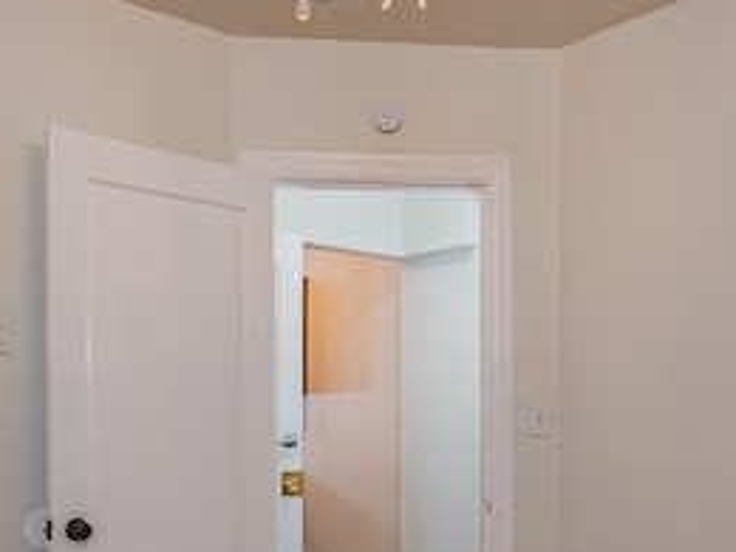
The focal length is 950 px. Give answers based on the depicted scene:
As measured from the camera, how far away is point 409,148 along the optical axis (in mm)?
3472

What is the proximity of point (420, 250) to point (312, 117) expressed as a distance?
6.52 feet

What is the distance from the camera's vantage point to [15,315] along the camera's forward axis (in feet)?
9.72

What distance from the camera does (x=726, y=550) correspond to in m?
2.76

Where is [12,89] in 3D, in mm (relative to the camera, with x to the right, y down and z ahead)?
(-1052, -539, 3054)

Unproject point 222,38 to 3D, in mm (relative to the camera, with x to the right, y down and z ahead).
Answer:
(-495, -807, 3515)

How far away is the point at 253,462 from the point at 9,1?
1595 mm

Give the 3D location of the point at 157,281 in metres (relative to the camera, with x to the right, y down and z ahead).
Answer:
(-0.65, 0.03, 3.08)

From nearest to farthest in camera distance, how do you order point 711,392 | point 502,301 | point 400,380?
point 711,392, point 502,301, point 400,380

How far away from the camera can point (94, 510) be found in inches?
112

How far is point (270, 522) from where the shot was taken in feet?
10.7

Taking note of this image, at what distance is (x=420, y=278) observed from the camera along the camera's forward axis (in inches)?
214

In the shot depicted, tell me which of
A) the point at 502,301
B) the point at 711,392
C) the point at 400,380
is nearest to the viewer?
the point at 711,392

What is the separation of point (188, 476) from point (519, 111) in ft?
5.67

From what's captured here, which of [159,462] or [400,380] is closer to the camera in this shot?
[159,462]

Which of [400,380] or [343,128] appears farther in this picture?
[400,380]

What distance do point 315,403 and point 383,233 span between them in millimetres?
1307

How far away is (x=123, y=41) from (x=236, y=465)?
1433 mm

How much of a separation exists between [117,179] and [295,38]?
881 mm

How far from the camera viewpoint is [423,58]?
3.51 m

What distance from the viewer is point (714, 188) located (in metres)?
2.93

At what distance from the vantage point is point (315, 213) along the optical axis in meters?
5.32

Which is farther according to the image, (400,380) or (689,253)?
(400,380)
